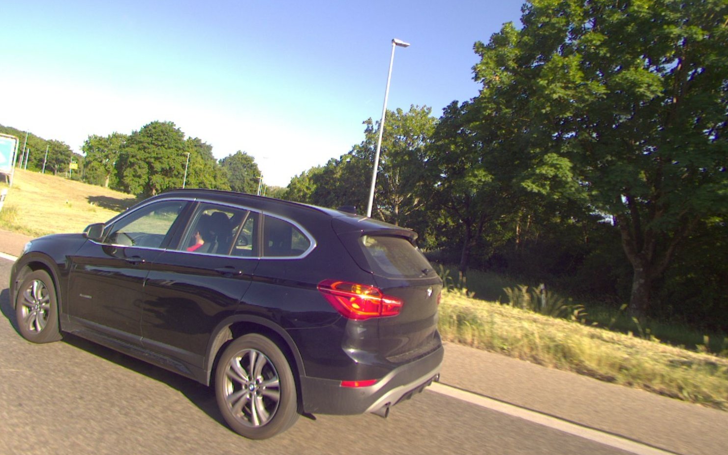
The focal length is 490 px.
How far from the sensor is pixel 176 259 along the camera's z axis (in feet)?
12.1

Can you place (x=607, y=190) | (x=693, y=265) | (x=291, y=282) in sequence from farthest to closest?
(x=693, y=265)
(x=607, y=190)
(x=291, y=282)

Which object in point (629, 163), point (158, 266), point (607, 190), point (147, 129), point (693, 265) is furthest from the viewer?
point (147, 129)

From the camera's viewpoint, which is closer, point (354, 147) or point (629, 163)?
point (629, 163)

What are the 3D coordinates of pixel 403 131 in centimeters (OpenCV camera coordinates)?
(315, -764, 4022)

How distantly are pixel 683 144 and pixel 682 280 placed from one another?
8920 millimetres

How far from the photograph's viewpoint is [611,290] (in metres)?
31.5

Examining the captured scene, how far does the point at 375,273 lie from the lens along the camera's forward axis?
3.04 meters

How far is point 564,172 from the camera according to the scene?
1778cm

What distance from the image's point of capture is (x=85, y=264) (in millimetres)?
4040

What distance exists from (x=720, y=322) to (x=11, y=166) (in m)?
91.4

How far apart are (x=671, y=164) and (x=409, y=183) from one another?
40.2 ft

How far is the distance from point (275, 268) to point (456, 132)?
28.6 meters

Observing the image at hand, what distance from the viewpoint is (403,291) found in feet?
9.45

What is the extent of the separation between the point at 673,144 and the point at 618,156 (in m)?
1.98

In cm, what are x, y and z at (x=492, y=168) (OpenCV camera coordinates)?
(554, -244, 2149)

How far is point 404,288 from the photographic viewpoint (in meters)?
2.88

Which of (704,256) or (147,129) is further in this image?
(147,129)

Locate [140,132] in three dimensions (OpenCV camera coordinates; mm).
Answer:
(-34117, -13933, 71715)

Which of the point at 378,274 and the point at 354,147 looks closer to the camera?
the point at 378,274

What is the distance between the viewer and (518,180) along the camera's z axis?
62.3ft

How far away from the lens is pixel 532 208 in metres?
32.3

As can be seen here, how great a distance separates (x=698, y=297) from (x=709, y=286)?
134 cm
